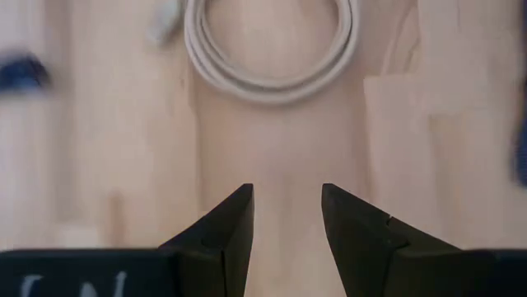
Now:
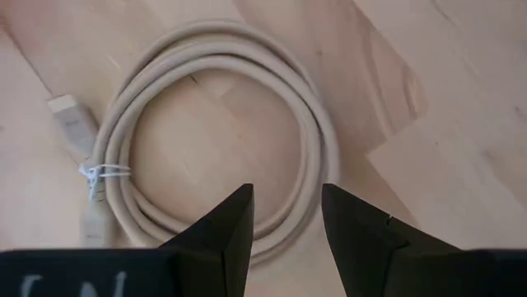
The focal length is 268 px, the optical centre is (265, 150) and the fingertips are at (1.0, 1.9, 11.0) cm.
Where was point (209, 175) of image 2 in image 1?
[261, 31]
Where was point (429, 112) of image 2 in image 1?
[416, 73]
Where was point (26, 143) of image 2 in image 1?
out of view
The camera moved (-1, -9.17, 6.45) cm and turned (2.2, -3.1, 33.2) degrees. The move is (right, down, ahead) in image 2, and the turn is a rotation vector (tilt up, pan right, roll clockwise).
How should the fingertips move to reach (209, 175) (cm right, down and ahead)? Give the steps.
Match in image 1: (261, 31)
Lens distortion: small
Corrected for the turn = (261, 31) rotated by (-2.2, 3.1, -33.2) degrees = (214, 60)
Shift in y = 60 − 175 = -115 px
Pixels from centre = 60 − 150 = -90 px
Depth = (focal length × move down − pixels from centre × move ahead) ÷ shift = (268 × (-9.17) − (-90) × 6.45) ÷ (-115) = (-2457.56 − (-580.5)) ÷ (-115) = -1877.06 ÷ (-115) = 16.3 cm
Right of the camera = (x − centre x) × depth ÷ focal length = (209 − 265) × 16.3 ÷ 268 = -3.4 cm
Down from the camera = (y − centre y) × depth ÷ focal length = (175 − 150) × 16.3 ÷ 268 = 1.5 cm
Offset = (right, down, depth) − fingertips = (-3.4, 1.5, 16.3) − (1.0, 1.9, 11.0) = (-4.4, -0.4, 5.3) cm
Between the fingers? no
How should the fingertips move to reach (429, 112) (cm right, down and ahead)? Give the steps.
Match in image 1: (416, 73)
Lens distortion: small
Corrected for the turn = (416, 73) rotated by (-2.2, 3.1, -33.2) degrees = (367, 7)
Shift in y = 7 − 112 = -105 px
Pixels from centre = 7 − 150 = -143 px
Depth = (focal length × move down − pixels from centre × move ahead) ÷ shift = (268 × (-9.17) − (-143) × 6.45) ÷ (-105) = (-2457.56 − (-922.35)) ÷ (-105) = -1535.21 ÷ (-105) = 14.6 cm
Right of the camera = (x − centre x) × depth ÷ focal length = (429 − 265) × 14.6 ÷ 268 = 8.9 cm
Down from the camera = (y − centre y) × depth ÷ focal length = (112 − 150) × 14.6 ÷ 268 = -2.1 cm
Offset = (right, down, depth) − fingertips = (8.9, -2.1, 14.6) − (1.0, 1.9, 11.0) = (7.9, -4.0, 3.6) cm
Between the fingers? no
